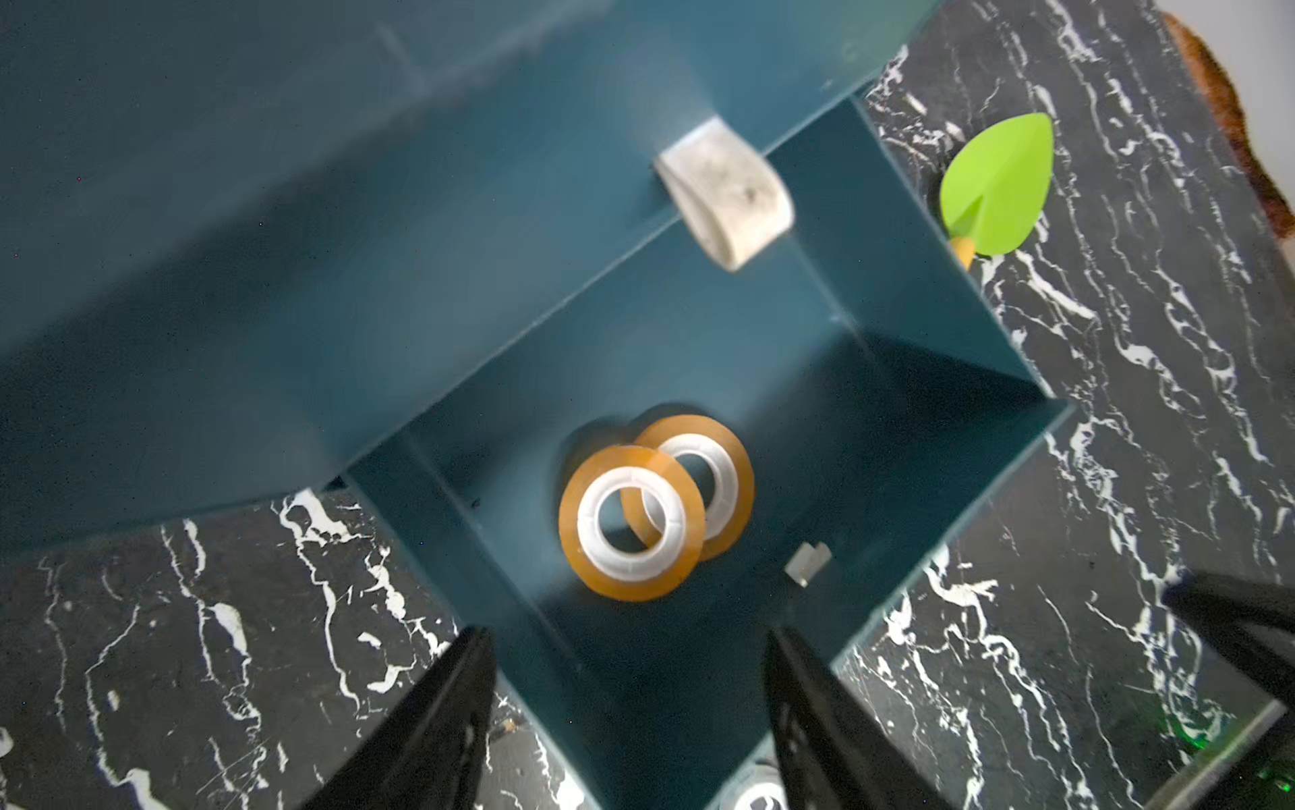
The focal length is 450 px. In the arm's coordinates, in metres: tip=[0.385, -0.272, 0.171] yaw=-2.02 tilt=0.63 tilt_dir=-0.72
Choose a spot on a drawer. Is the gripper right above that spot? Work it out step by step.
Drawer: at (847, 352)
Where the gripper would land: (589, 555)
Error right in the picture ≈ 0.127 m
Error up in the picture ≈ 0.087 m
Picture right, in the arm's axes = (cos(yaw), sin(yaw)) = (cos(-2.02), sin(-2.02)) = (-0.434, -0.901)
Picture up, in the arm's axes = (-sin(yaw), cos(yaw)) = (0.901, -0.434)
Move = error right · picture right + error up · picture up = 0.127 · (-0.434, -0.901) + 0.087 · (0.901, -0.434) = (0.023, -0.152) m
New position = tip + move = (0.385, -0.272) + (0.023, -0.152) = (0.408, -0.424) m
Length of the move = √(0.023² + (-0.152)²) = 0.154 m
Lined up (within 0.02 m)? 0.154 ≥ 0.02, so no
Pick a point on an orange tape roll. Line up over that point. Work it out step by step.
Orange tape roll: at (654, 575)
Where the gripper would land: (589, 555)
Error right in the picture ≈ 0.028 m
Error up in the picture ≈ -0.009 m
Picture right, in the arm's axes = (cos(yaw), sin(yaw)) = (cos(-2.02), sin(-2.02)) = (-0.434, -0.901)
Picture up, in the arm's axes = (-sin(yaw), cos(yaw)) = (0.901, -0.434)
Move = error right · picture right + error up · picture up = 0.028 · (-0.434, -0.901) + (-0.009) · (0.901, -0.434) = (-0.020, -0.021) m
New position = tip + move = (0.385, -0.272) + (-0.020, -0.021) = (0.365, -0.293) m
Length of the move = √((-0.020)² + (-0.021)²) = 0.029 m
Lined up before moving (within 0.02 m)? 0.029 ≥ 0.02, so no
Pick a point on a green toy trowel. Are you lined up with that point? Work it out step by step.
Green toy trowel: at (995, 183)
Where the gripper would land: (589, 555)
Error right in the picture ≈ 0.287 m
Error up in the picture ≈ 0.216 m
Picture right, in the arm's axes = (cos(yaw), sin(yaw)) = (cos(-2.02), sin(-2.02)) = (-0.434, -0.901)
Picture up, in the arm's axes = (-sin(yaw), cos(yaw)) = (0.901, -0.434)
Move = error right · picture right + error up · picture up = 0.287 · (-0.434, -0.901) + 0.216 · (0.901, -0.434) = (0.070, -0.352) m
New position = tip + move = (0.385, -0.272) + (0.070, -0.352) = (0.455, -0.624) m
Length of the move = √(0.070² + (-0.352)²) = 0.359 m
Lined up (within 0.02 m)? 0.359 ≥ 0.02, so no
